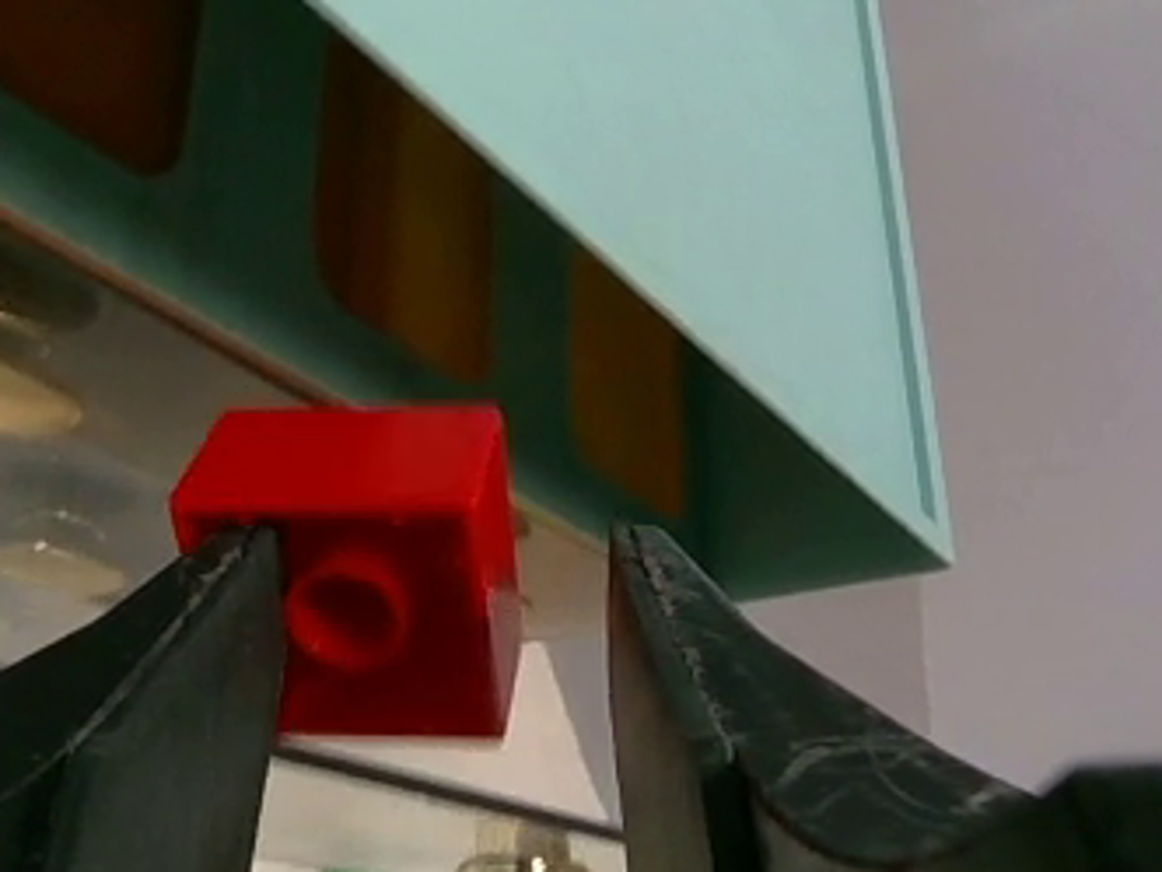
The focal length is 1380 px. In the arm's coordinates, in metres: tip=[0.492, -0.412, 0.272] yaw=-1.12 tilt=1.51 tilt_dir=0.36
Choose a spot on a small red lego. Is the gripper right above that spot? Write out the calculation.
Small red lego: pixel (386, 506)
Going straight down, the gripper lands at: (438, 553)
Error right in the picture ≈ -0.012 m
Error up in the picture ≈ 0.000 m
Picture right, in the arm's axes = (cos(yaw), sin(yaw)) = (cos(-1.12), sin(-1.12)) = (0.436, -0.900)
Picture up, in the arm's axes = (-sin(yaw), cos(yaw)) = (0.900, 0.436)
Move = error right × picture right + error up × picture up = -0.012 × (0.436, -0.900) + 0.000 × (0.900, 0.436) = (-0.005, 0.011) m
Goal = tip + move = (0.492, -0.412) + (-0.005, 0.011) = (0.487, -0.401) m
Length of the move = √((-0.005)² + 0.011²) = 0.012 m
Lined up (within 0.02 m)? 0.012 < 0.02, so yes
